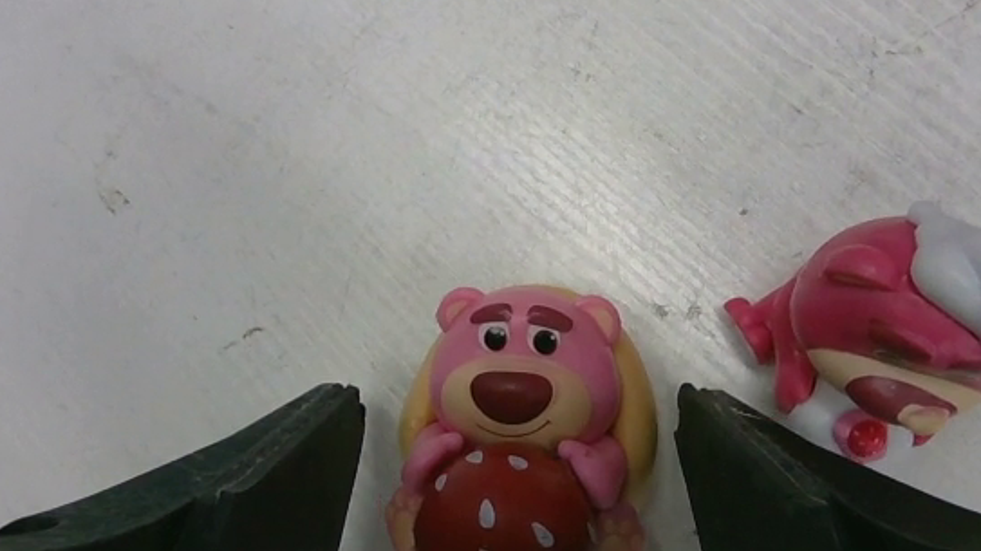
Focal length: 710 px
### If the red-pink plastic figurine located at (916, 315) and the strawberry-topped toy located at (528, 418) got mixed up and traded places, where would the red-pink plastic figurine sit relative to the strawberry-topped toy afterward, left or right?
[A] right [B] left
B

### If a text caption were centered exactly between the strawberry-topped toy and the red-pink plastic figurine, on which side of the caption would the red-pink plastic figurine be: left or right?
[A] right [B] left
A

